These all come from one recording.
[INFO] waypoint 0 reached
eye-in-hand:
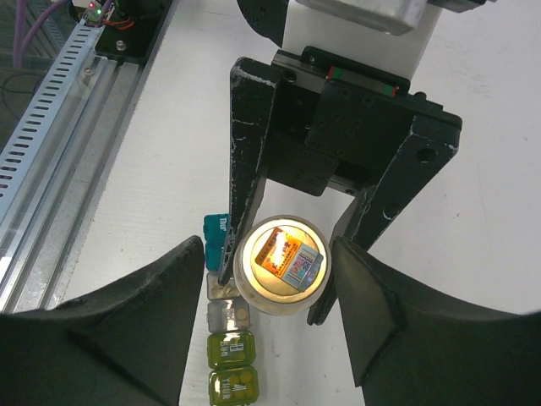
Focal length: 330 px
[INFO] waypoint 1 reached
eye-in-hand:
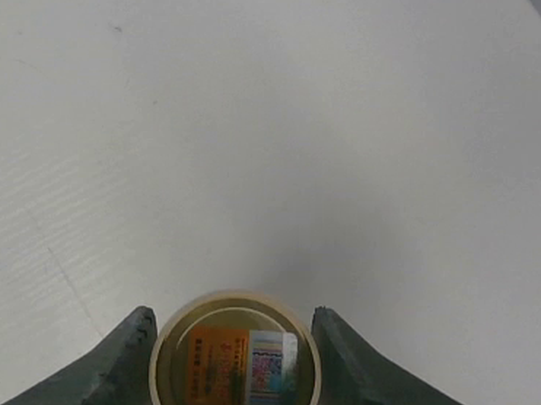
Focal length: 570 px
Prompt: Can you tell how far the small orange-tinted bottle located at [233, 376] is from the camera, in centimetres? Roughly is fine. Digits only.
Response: 13

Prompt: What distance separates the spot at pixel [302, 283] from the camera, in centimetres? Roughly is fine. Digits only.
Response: 25

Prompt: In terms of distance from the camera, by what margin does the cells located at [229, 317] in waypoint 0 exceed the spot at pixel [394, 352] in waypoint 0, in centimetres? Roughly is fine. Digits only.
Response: 22

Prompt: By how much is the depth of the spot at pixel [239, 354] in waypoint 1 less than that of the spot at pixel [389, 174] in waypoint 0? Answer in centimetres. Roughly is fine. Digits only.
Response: 2

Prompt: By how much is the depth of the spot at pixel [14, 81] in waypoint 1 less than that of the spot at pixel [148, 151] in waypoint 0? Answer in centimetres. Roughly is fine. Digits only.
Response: 13

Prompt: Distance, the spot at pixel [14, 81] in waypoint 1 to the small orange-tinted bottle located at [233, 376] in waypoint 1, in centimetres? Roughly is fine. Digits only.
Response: 20

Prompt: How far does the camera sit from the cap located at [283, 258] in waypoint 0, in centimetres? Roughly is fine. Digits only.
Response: 14

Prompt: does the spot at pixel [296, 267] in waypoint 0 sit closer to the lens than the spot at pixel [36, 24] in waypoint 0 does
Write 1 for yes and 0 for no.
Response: 1

